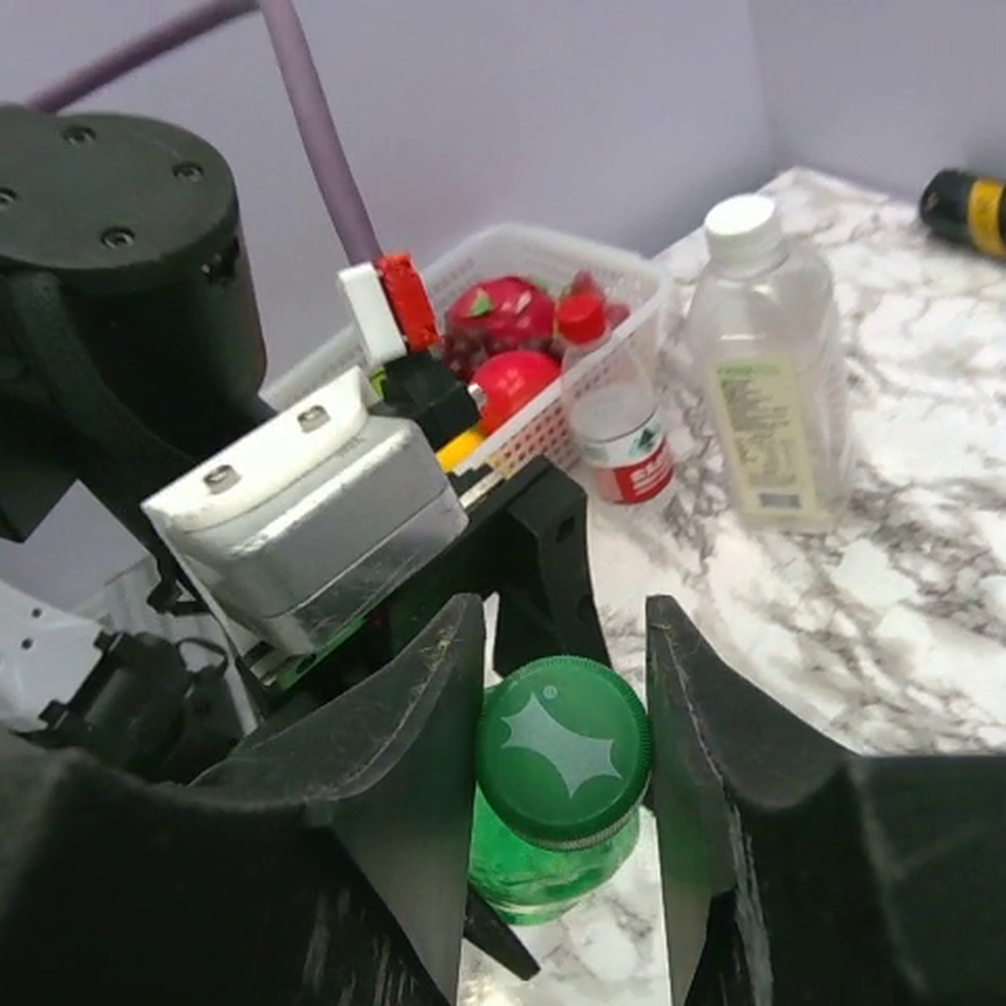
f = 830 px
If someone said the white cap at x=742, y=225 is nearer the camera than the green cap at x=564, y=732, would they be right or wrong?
Wrong
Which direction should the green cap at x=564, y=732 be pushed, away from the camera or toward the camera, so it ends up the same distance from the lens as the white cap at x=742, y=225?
Away from the camera
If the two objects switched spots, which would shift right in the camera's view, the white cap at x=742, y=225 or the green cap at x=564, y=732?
The green cap
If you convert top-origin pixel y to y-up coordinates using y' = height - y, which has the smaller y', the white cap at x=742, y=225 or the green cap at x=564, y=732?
The green cap
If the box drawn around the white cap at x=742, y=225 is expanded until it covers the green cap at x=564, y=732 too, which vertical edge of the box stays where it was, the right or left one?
Right
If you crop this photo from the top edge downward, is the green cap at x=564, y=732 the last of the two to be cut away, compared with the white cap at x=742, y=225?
Yes
